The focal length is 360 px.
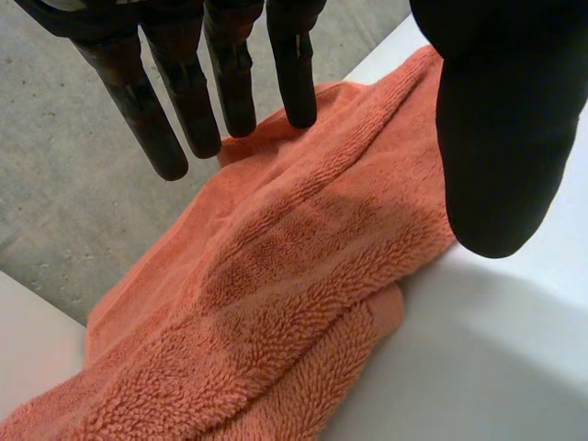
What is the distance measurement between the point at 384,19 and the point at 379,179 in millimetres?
469

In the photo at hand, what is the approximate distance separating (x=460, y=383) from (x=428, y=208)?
0.068 meters

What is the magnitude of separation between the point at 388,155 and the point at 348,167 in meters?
0.029

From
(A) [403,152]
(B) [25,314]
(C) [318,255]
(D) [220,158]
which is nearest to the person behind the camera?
(C) [318,255]

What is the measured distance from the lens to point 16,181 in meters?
0.402

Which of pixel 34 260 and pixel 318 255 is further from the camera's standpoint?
pixel 34 260

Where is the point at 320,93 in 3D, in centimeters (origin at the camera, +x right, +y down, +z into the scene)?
(2.7, -13.9, 38.3)

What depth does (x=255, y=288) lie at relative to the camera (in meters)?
0.163

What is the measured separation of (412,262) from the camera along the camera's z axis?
0.136 m

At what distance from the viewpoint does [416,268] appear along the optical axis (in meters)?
0.135

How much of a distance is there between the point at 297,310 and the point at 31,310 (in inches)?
15.27

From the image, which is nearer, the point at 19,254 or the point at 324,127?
the point at 324,127

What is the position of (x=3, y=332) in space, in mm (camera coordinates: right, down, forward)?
(-275, 103, 337)

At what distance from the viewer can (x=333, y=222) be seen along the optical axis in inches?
7.08

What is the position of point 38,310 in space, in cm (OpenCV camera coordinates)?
(-28.4, 9.6, 39.5)

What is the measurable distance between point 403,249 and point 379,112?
5.42 inches

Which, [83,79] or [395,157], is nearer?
[395,157]

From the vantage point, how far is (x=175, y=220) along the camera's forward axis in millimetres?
474

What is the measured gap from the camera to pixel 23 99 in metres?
0.392

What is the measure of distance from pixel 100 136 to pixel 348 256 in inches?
15.61

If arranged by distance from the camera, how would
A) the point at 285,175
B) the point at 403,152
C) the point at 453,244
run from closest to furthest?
the point at 453,244
the point at 403,152
the point at 285,175

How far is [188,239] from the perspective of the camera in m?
0.387

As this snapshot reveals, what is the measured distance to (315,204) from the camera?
0.204m
